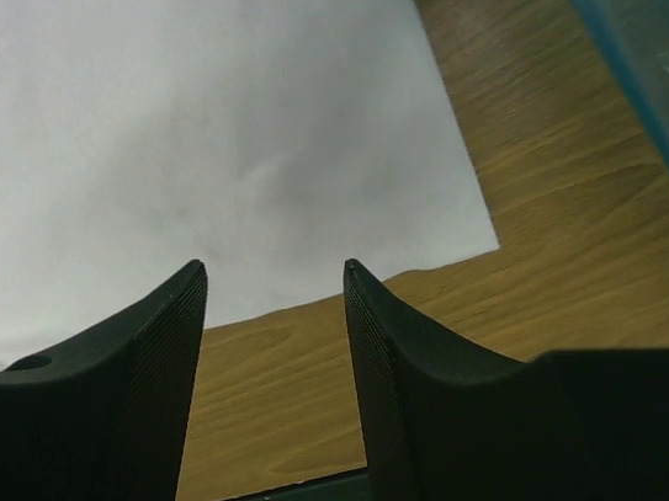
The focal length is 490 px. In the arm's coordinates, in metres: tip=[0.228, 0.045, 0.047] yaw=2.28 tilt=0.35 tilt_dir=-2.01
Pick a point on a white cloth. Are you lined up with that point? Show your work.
White cloth: pixel (138, 91)
Where the gripper would land: (289, 209)
Offset right in the picture ≈ -0.050 m
Offset up in the picture ≈ 0.044 m
Picture right, in the arm's axes = (cos(yaw), sin(yaw)) = (cos(2.28), sin(2.28)) = (-0.651, 0.759)
Picture up, in the arm's axes = (-sin(yaw), cos(yaw)) = (-0.759, -0.651)
Move = offset right · picture right + offset up · picture up = -0.050 · (-0.651, 0.759) + 0.044 · (-0.759, -0.651) = (-0.001, -0.067) m
Goal = tip + move = (0.228, 0.045) + (-0.001, -0.067) = (0.227, -0.022) m
Length of the move = √((-0.001)² + (-0.067)²) = 0.067 m
Lined up (within 0.02 m)? 0.067 ≥ 0.02, so no
